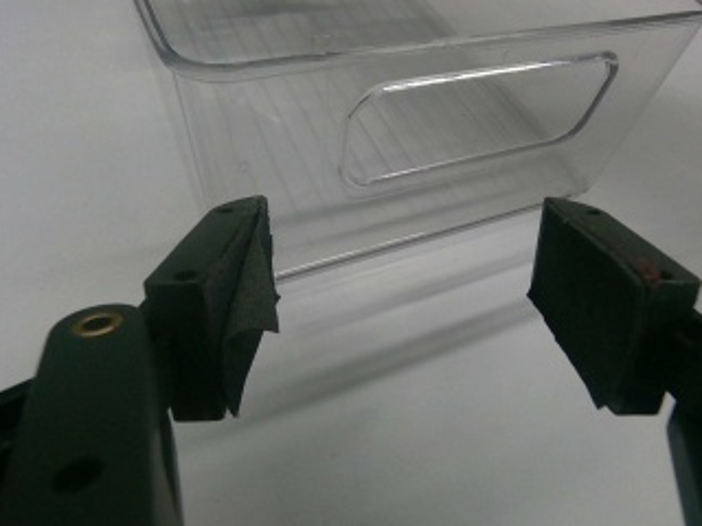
estimated 3D distance, pixel x=80, y=51 to pixel x=444, y=318 = 19.7 centimeters
pixel x=352, y=237 to pixel x=385, y=86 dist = 6.9 centimeters
nearer of pixel x=527, y=242 and pixel x=466, y=66 = Pixel x=466, y=66
pixel x=466, y=66–pixel x=446, y=178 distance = 8.0 centimeters
foreground pick, pixel x=385, y=86 vs pixel x=446, y=178 = Pixel x=385, y=86
